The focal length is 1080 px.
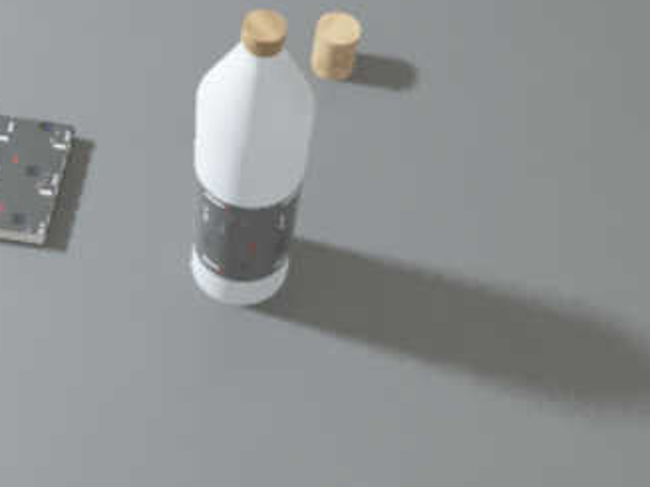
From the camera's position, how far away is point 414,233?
1.04 meters

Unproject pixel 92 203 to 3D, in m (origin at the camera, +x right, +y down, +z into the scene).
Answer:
(-0.219, -0.038, 1.010)

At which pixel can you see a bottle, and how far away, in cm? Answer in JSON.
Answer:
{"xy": [249, 163], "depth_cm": 79.4}

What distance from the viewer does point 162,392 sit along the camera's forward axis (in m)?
0.92

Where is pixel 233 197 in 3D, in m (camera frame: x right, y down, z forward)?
(-0.071, -0.036, 0.833)

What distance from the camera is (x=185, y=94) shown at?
3.591 feet

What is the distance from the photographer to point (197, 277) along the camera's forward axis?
972 millimetres

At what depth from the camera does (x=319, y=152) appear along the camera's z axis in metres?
1.07

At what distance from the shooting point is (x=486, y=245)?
1038 mm

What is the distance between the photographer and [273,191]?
830 mm

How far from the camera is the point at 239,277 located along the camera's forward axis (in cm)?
93.0

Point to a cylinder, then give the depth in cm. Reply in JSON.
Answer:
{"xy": [334, 46], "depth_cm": 108.6}
